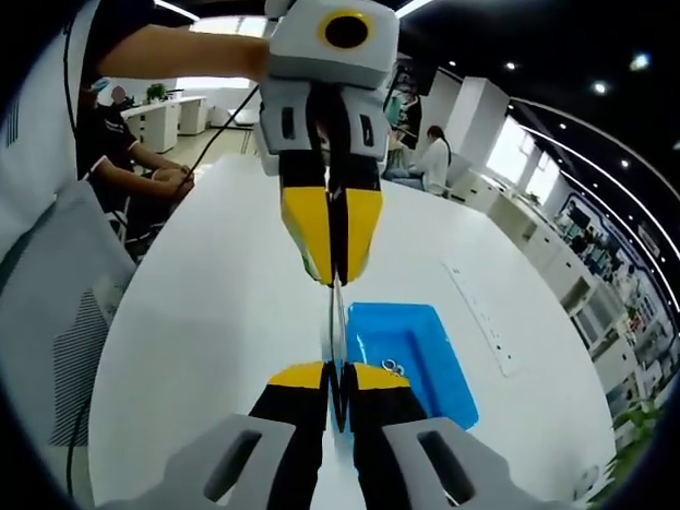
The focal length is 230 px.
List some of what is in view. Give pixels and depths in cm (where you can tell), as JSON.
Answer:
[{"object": "container", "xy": [421, 365], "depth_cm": 26.2}, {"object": "tweezers", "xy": [336, 321]}]

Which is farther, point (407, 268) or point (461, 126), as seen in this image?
point (461, 126)

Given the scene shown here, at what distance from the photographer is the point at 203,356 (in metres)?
0.196

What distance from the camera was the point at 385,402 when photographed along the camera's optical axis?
6.9 cm

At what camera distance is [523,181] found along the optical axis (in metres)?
3.971

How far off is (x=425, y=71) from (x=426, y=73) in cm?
2.3

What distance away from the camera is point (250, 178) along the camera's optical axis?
0.540m

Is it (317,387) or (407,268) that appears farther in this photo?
(407,268)

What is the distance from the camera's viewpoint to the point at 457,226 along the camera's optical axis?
70.4cm

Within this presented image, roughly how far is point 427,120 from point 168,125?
442.6 centimetres

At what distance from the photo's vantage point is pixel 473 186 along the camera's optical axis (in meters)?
3.321

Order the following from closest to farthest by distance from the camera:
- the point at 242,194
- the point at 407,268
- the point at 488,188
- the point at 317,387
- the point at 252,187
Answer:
the point at 317,387 → the point at 407,268 → the point at 242,194 → the point at 252,187 → the point at 488,188

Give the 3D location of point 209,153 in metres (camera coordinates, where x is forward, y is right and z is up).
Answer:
(2.531, -1.762, 1.375)

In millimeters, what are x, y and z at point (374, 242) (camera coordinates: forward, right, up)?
(460, 70, 24)

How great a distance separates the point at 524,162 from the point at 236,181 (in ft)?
19.583

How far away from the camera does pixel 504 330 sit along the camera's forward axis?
0.361 meters

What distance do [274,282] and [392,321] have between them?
6.60 inches

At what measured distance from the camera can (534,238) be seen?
1.834 metres
